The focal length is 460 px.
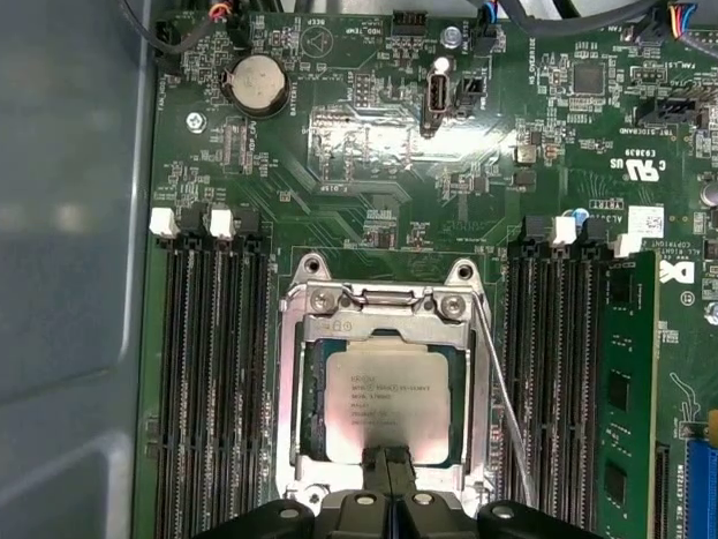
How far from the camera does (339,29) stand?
17.3cm

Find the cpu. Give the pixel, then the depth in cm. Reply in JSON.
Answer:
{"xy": [388, 387], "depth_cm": 15.5}

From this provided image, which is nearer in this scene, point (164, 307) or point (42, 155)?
point (42, 155)

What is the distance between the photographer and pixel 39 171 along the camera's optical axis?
0.12m

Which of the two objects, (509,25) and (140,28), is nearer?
(140,28)

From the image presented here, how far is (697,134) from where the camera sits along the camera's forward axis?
169 millimetres

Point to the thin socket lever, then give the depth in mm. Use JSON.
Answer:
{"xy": [505, 398], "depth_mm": 163}

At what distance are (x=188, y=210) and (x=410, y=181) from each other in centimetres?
7.9

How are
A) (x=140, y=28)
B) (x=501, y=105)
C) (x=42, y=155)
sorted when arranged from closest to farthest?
(x=42, y=155)
(x=140, y=28)
(x=501, y=105)

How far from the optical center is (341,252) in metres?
0.17

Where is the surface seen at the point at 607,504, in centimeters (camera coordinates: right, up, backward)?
(8.3, -7.9, -15.1)

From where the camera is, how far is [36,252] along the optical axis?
0.386 feet

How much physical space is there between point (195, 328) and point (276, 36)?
0.11 m

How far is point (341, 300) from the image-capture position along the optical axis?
6.50 inches

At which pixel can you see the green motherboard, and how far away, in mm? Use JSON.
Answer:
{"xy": [337, 157], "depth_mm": 171}

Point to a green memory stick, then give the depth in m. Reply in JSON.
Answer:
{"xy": [622, 398], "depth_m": 0.146}

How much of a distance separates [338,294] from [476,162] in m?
0.07

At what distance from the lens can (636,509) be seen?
0.14 metres

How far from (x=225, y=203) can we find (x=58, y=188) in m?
0.06

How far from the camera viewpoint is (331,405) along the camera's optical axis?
0.513 ft

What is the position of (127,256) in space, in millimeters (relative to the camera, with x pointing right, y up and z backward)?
(-82, 5, -161)
